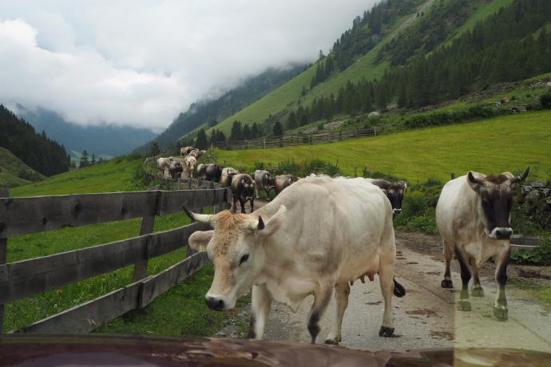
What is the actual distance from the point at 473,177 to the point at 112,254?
578 centimetres

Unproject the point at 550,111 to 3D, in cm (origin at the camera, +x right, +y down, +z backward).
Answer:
(2964, -779, -4897)

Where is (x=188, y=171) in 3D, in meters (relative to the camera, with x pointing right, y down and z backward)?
(-8.04, -1.07, -42.19)

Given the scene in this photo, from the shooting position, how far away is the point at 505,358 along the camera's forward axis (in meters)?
0.88

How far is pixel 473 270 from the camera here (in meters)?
8.05

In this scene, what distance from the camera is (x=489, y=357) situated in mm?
900

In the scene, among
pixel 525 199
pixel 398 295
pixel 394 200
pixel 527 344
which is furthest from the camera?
pixel 394 200

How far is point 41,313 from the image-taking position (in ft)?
16.7

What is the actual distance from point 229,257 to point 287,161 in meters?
32.4

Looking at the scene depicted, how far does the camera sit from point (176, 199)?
690cm

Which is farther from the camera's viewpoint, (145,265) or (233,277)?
(145,265)

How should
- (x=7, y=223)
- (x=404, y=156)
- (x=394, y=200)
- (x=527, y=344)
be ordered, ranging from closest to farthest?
(x=7, y=223)
(x=527, y=344)
(x=394, y=200)
(x=404, y=156)

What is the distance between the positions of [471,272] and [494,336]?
2.34 metres

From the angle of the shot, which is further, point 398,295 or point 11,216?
point 398,295

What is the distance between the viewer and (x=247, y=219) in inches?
169

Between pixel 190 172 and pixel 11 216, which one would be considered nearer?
pixel 11 216

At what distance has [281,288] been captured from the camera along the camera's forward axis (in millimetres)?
4492

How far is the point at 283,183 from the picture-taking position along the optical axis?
24.3 metres

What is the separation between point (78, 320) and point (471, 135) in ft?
151

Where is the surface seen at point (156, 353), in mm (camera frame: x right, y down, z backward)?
(-231, 330, -879)

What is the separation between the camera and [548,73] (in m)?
73.0

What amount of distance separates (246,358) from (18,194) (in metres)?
53.6

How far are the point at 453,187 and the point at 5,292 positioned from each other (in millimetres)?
8063
